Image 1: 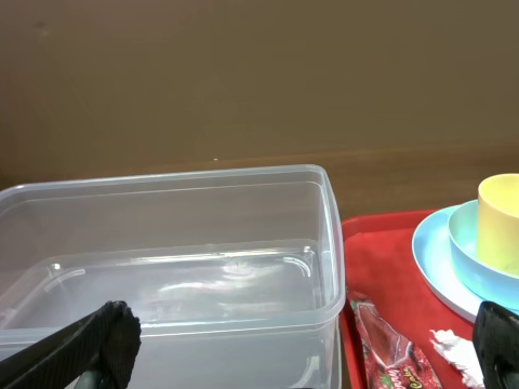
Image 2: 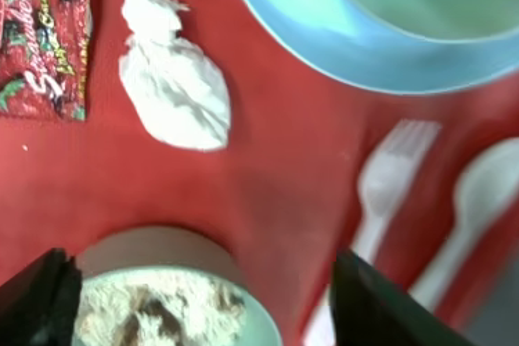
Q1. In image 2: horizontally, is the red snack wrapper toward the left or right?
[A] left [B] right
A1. A

